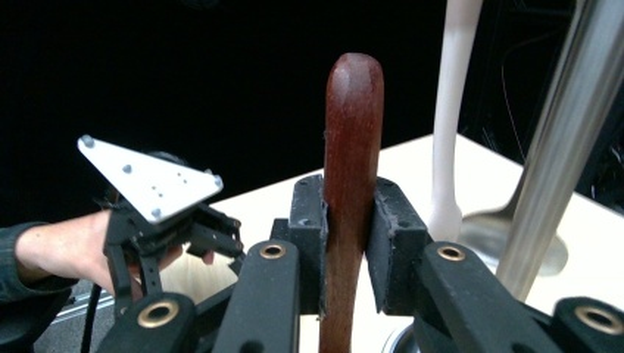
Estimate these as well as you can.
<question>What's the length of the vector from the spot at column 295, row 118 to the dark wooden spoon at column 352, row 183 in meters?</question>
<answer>The distance is about 1.085m.</answer>
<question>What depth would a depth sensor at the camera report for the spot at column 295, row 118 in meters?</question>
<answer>I'd estimate 1.142m.</answer>
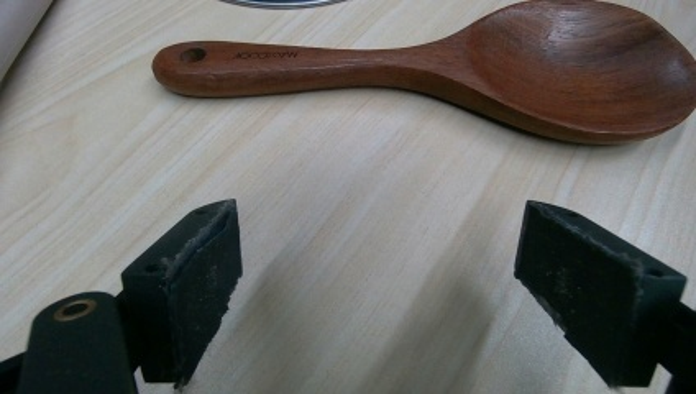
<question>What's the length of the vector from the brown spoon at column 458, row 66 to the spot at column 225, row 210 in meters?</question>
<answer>The distance is about 0.105m.</answer>
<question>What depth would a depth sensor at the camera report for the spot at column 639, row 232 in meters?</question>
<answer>I'd estimate 0.124m.</answer>
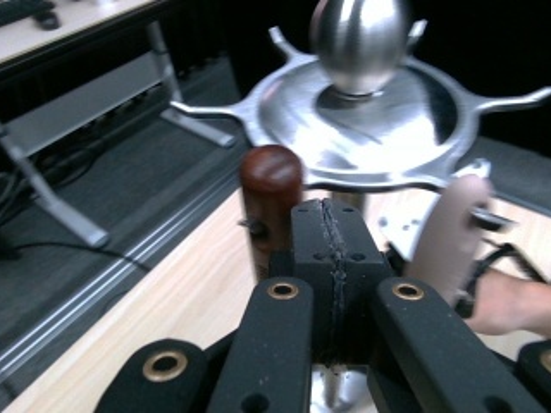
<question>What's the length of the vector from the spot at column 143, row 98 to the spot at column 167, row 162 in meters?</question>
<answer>The distance is about 0.654m.</answer>
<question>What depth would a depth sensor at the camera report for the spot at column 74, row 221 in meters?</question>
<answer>I'd estimate 1.554m.</answer>
